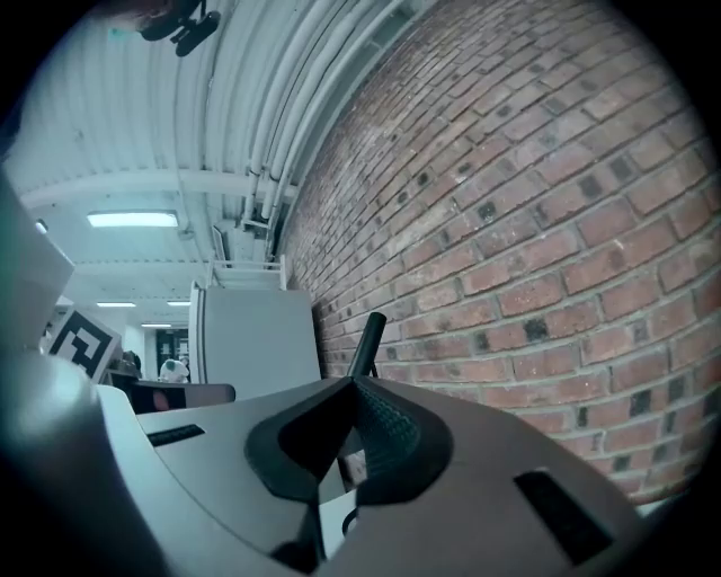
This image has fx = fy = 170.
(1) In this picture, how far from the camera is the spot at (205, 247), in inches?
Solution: 80.2
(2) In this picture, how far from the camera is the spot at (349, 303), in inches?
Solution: 26.0
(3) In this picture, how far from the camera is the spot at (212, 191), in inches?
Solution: 46.9
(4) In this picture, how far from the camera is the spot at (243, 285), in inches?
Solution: 54.9
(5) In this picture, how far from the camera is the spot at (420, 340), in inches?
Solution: 15.6
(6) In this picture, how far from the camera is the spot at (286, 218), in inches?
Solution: 68.7
